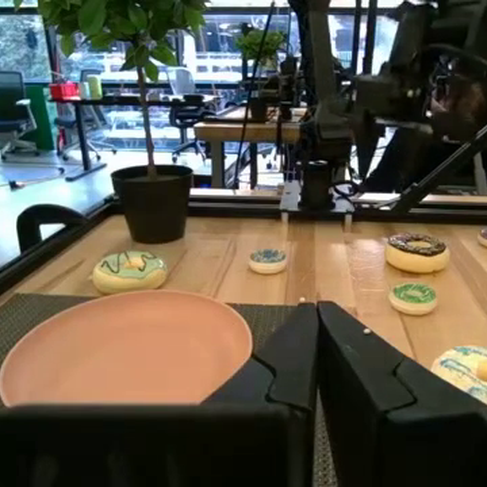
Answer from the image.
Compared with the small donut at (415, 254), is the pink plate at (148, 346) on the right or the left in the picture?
left
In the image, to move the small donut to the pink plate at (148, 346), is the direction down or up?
down
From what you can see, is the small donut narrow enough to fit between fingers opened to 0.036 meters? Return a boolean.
False
